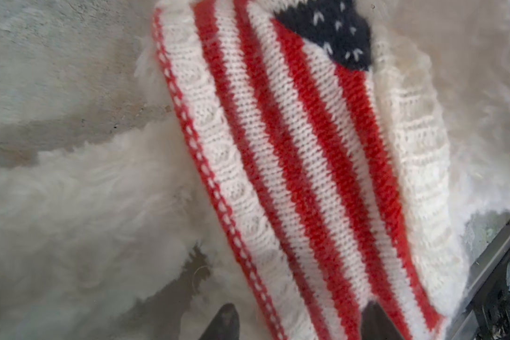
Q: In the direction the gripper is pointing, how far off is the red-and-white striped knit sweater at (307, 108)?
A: About 45 mm.
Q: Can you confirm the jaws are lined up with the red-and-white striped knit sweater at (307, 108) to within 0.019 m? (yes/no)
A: No.
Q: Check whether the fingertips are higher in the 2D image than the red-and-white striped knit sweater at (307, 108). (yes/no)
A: No.
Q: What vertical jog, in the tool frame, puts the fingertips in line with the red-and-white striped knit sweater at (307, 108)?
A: Up by 46 mm.
